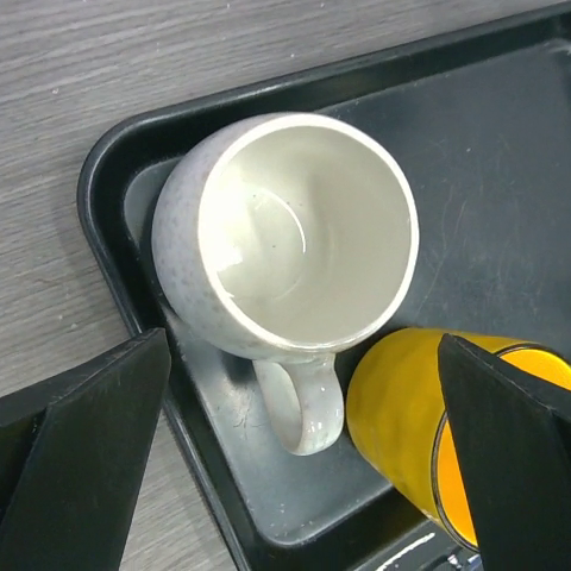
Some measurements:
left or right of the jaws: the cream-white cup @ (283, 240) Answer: Left for the cream-white cup @ (283, 240).
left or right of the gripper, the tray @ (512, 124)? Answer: For the tray @ (512, 124), it's right.
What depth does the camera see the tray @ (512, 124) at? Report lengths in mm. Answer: The depth is 290 millimetres.
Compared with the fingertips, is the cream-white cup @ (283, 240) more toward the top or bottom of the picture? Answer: The cream-white cup @ (283, 240) is closer to the top edge than the fingertips.
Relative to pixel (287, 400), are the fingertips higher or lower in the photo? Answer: In the photo, the fingertips appear higher than pixel (287, 400).
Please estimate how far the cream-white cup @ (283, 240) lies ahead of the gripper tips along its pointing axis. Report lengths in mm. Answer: Something like 79 millimetres.
